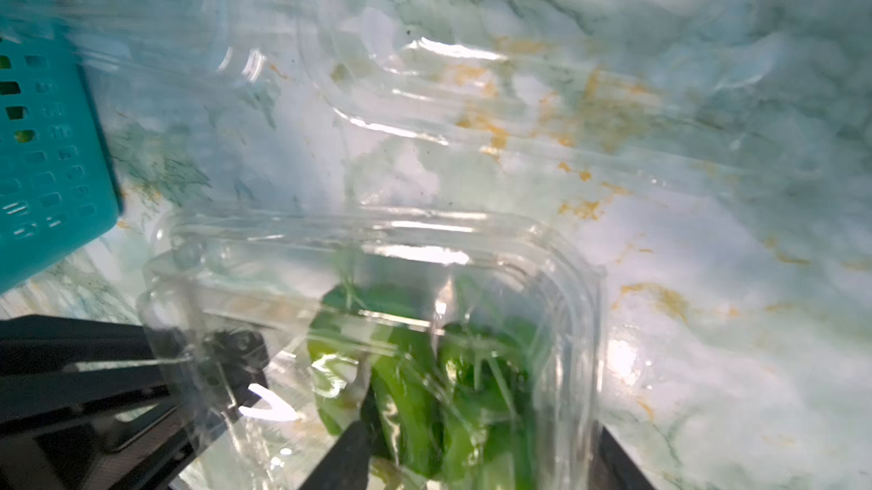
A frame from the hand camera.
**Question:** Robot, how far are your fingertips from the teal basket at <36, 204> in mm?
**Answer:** 237 millimetres.

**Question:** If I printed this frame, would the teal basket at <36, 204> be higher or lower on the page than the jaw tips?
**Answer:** Higher.

